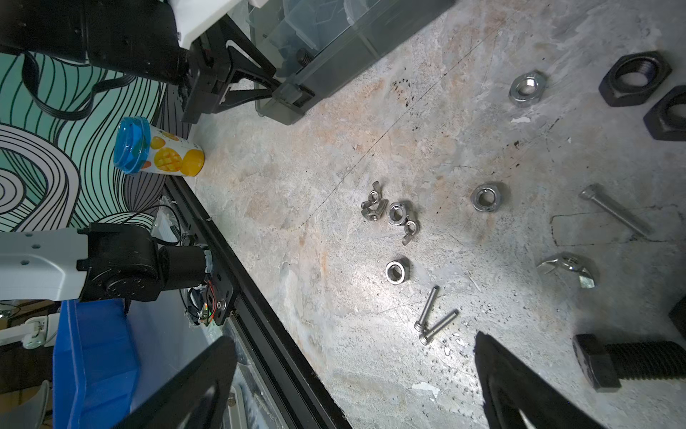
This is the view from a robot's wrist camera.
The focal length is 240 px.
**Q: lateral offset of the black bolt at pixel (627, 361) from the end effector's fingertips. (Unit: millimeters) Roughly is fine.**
147 mm right

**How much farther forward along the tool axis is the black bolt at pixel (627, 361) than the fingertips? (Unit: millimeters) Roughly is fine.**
19 mm

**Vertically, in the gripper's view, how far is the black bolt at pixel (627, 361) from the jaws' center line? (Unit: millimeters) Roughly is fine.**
35 mm down

